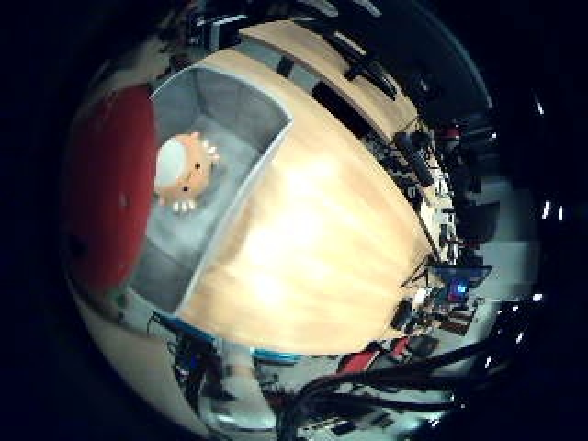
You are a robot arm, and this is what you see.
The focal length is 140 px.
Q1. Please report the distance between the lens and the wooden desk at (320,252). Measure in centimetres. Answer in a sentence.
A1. The camera is 36.6 centimeters from the wooden desk at (320,252).

